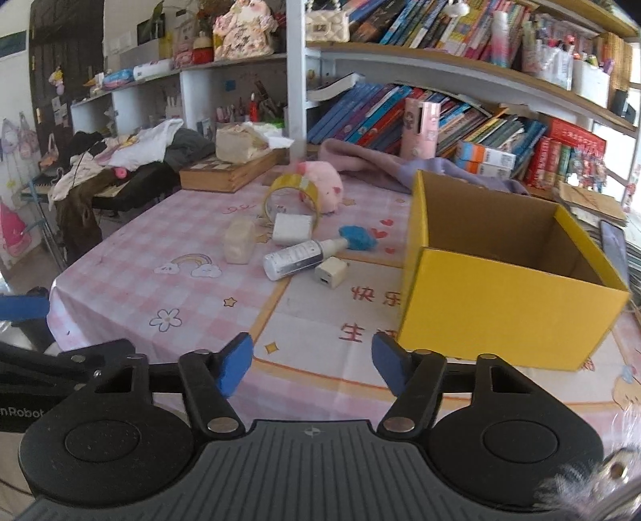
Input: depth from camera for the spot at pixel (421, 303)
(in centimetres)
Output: 24.0cm, roughly.
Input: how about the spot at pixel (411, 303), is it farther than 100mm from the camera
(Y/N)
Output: Y
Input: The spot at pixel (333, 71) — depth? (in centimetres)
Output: 81.7cm from the camera.
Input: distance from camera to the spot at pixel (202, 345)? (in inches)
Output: 11.1in from the camera.
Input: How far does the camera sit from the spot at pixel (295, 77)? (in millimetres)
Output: Looks like 616mm.
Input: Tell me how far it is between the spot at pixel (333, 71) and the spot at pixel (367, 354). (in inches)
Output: ~35.2in
